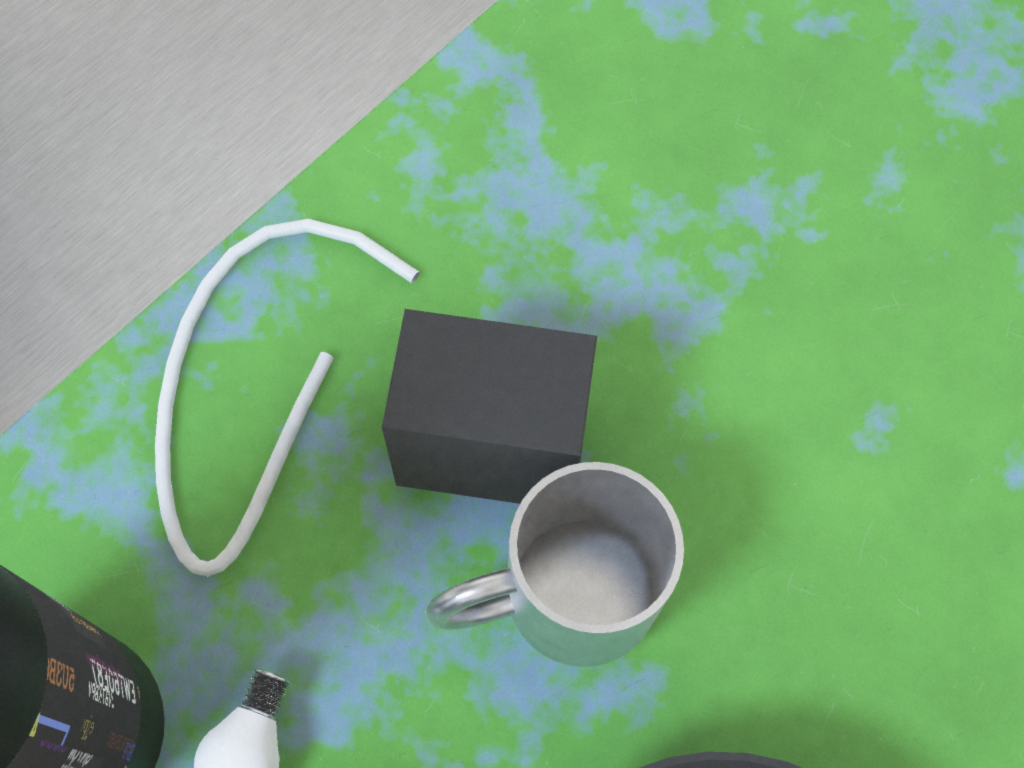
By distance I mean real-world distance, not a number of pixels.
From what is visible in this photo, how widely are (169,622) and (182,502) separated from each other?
2.15 inches

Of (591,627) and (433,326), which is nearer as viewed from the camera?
(591,627)

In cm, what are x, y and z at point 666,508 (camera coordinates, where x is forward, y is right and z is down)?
(50.2, 6.0, 4.9)

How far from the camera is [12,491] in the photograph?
0.59m

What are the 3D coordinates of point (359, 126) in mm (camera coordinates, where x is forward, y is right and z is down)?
(658, -78, -132)

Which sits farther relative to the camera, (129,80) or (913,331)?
(129,80)

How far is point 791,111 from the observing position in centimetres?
66.5

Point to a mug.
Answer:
[578, 567]

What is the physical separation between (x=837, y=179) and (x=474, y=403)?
9.86 inches

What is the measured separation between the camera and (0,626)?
1.213 feet

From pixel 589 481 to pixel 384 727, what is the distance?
141mm

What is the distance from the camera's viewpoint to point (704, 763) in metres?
0.50

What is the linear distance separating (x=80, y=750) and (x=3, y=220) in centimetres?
125.9

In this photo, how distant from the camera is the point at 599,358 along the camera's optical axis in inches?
24.18

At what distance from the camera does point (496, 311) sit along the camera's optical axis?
2.041 feet

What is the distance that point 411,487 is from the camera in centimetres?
58.8

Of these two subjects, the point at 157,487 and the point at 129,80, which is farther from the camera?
the point at 129,80

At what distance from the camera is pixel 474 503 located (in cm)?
58.8
